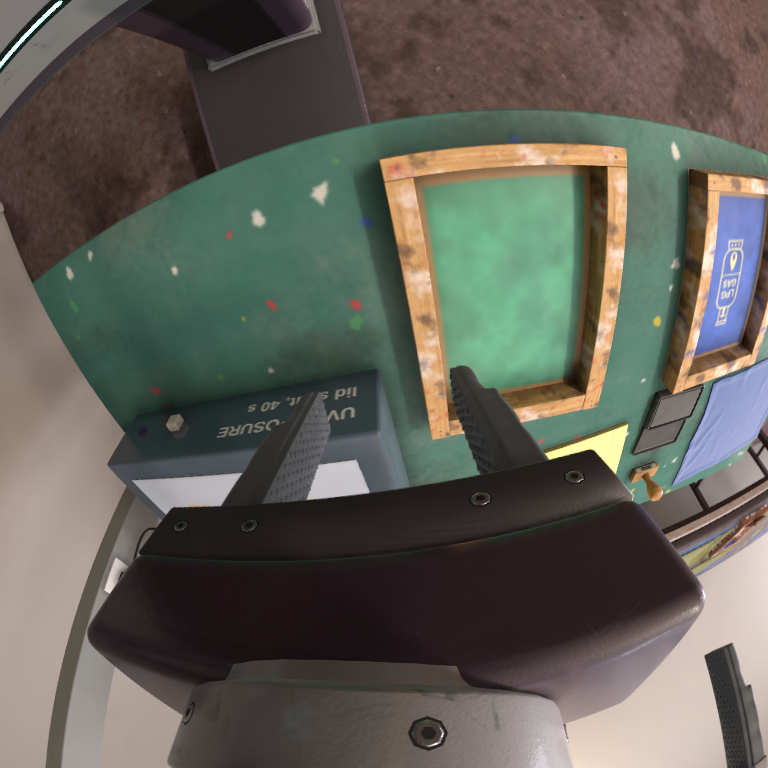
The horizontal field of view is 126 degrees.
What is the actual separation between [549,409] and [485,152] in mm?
291

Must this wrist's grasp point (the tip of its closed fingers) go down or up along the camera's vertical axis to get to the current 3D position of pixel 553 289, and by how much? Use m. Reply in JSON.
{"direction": "up", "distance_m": 0.106}

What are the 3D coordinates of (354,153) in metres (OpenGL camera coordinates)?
(-0.024, 0.190, -0.244)

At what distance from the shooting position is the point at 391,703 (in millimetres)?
25

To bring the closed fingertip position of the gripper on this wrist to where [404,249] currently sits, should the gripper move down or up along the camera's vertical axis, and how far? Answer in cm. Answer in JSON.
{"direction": "up", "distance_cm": 11.8}

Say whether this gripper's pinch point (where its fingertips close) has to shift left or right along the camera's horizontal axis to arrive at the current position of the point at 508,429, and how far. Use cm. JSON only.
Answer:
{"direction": "right", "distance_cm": 3.8}

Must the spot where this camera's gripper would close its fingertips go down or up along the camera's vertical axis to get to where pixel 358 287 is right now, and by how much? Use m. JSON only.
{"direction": "up", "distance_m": 0.100}

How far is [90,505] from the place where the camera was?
1.211 m

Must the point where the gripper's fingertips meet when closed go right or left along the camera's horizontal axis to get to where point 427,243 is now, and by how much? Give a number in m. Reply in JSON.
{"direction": "right", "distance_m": 0.037}

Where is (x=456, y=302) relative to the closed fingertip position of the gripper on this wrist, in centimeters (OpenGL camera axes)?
(6.9, 8.9, -14.5)

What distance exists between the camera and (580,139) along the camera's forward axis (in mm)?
226

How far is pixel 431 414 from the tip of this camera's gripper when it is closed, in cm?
20.3

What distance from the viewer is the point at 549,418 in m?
0.437

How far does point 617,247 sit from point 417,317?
0.680ft

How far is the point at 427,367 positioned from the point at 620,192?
254 millimetres

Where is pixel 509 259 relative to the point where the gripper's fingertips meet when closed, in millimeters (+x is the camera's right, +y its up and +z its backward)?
(117, 127, -117)

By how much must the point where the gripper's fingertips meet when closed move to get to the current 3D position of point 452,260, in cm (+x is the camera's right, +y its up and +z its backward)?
(6.1, 12.3, -11.9)

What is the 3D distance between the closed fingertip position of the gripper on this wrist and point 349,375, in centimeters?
19.5

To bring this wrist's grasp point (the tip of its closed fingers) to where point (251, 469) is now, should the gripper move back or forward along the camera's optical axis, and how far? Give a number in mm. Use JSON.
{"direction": "back", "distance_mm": 69}

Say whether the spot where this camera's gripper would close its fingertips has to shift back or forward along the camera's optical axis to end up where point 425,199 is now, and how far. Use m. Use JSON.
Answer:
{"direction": "forward", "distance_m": 0.083}
